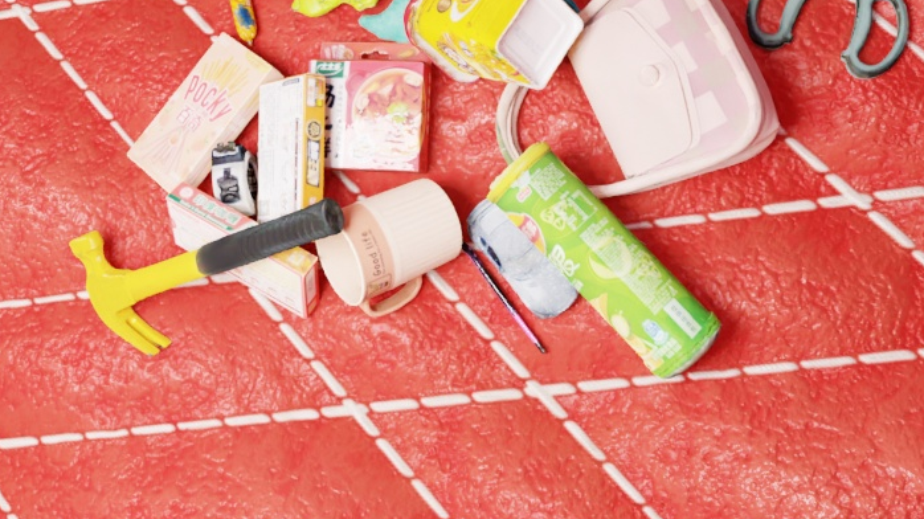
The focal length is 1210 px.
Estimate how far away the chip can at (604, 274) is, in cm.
103.1
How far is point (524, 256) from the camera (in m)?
1.065
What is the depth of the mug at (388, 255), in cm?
107.9
